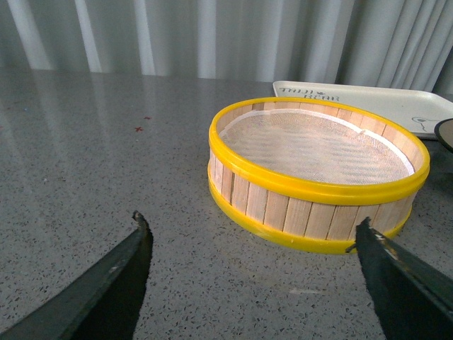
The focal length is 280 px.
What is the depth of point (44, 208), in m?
0.268
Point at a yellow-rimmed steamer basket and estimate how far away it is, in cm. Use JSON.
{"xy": [294, 212], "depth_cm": 22.0}
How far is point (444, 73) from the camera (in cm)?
70.7
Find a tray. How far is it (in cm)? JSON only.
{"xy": [417, 110], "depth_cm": 59.3}
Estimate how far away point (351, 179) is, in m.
0.286
